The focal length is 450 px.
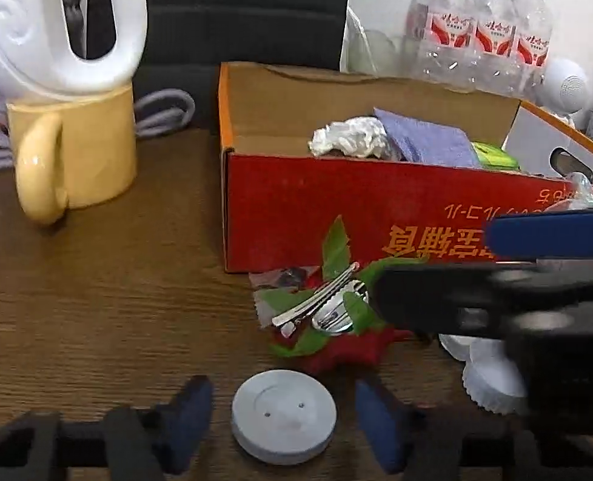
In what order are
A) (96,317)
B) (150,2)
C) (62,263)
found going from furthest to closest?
(150,2)
(62,263)
(96,317)

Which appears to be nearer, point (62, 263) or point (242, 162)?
point (242, 162)

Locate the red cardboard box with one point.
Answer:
(348,208)

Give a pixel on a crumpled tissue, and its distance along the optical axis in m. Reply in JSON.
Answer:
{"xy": [348, 138], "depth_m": 0.384}

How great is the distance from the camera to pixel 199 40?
0.401m

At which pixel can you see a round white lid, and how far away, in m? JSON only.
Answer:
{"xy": [285, 424], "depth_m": 0.155}

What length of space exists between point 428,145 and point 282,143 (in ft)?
0.431

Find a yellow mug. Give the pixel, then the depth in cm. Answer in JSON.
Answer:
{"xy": [76, 159], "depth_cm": 26.7}

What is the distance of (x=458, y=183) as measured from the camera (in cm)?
23.0

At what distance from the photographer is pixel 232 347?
0.652 ft

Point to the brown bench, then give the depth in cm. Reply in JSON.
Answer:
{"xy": [45, 329], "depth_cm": 19.2}

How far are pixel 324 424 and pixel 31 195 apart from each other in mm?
196

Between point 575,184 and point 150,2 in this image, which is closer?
point 575,184

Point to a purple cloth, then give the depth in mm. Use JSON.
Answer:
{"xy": [427, 144], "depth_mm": 386}

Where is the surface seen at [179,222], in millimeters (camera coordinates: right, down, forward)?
(-74, -12, 283)

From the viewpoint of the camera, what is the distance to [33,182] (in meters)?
0.220

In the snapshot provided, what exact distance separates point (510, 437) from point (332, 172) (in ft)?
0.519

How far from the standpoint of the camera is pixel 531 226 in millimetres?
154

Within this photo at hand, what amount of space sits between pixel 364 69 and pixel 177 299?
394mm

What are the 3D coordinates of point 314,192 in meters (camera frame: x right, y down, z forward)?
(0.009, -0.024, 0.222)

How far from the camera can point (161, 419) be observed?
92 millimetres

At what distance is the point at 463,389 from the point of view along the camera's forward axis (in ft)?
0.622

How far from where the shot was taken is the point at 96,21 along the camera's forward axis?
37.3cm
